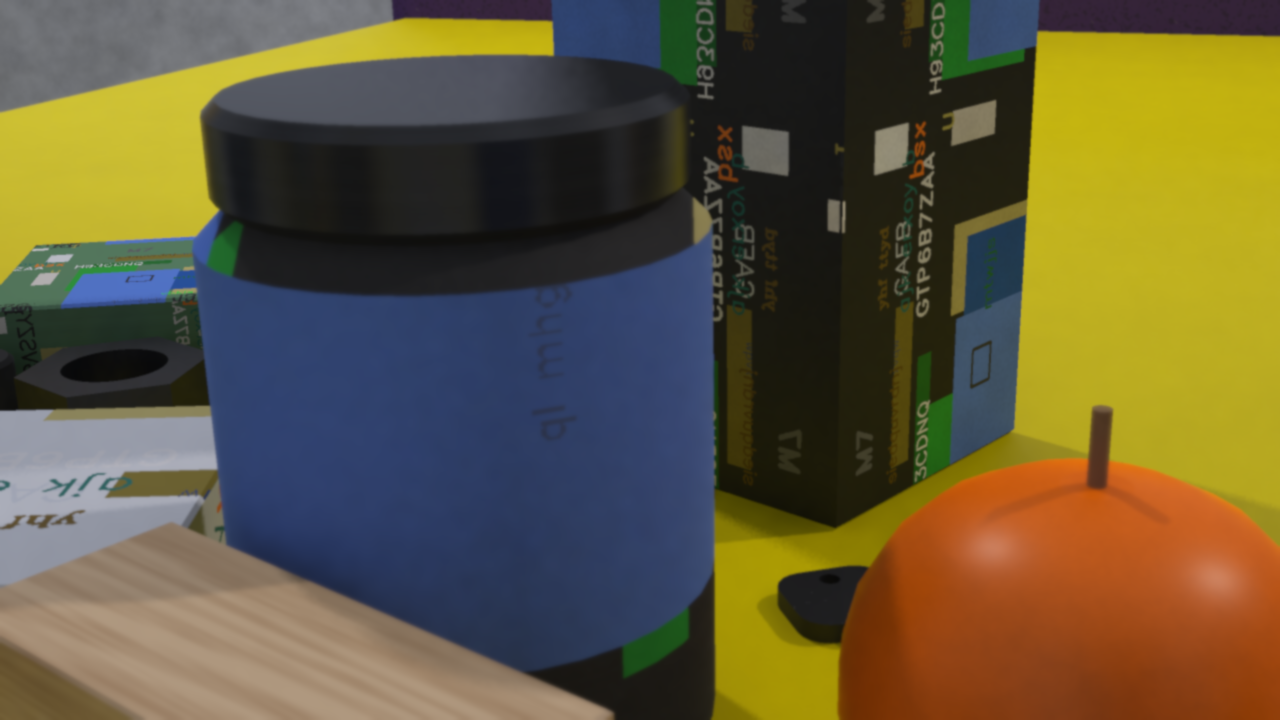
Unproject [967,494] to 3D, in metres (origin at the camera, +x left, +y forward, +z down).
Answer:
(-0.042, 0.200, 0.017)

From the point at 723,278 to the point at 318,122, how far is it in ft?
0.471

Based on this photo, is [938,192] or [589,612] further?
[938,192]

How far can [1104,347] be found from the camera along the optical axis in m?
0.428

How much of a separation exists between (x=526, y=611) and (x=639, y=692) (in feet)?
0.079

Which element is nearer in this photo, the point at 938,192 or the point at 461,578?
the point at 461,578

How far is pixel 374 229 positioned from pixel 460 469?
3.2 cm

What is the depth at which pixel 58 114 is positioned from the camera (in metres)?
0.839

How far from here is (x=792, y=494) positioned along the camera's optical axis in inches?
12.81

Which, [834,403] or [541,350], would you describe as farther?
[834,403]

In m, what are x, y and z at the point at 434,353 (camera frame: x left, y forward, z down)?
(0.025, 0.193, -0.001)

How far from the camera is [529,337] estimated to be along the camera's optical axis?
7.65 inches

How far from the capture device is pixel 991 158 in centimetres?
33.6

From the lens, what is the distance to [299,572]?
20.9 centimetres

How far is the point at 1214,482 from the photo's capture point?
33.9 cm

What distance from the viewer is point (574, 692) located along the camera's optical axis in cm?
21.2

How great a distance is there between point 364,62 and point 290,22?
243.6 centimetres

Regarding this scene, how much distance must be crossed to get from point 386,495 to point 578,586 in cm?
2.9

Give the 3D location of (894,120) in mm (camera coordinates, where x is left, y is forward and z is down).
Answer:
(-50, 305, -47)

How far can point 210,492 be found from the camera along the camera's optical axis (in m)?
0.274

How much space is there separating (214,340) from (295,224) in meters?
0.025
